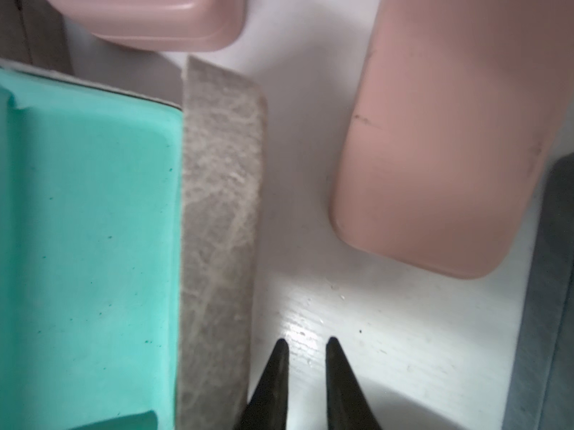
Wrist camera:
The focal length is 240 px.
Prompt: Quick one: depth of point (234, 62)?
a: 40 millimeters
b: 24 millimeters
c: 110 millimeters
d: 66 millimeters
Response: c: 110 millimeters

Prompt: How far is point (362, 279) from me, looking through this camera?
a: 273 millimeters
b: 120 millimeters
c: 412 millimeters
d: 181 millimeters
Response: b: 120 millimeters

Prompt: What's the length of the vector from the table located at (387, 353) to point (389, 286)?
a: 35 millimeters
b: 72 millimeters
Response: a: 35 millimeters

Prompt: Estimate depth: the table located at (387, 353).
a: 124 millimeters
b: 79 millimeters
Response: a: 124 millimeters

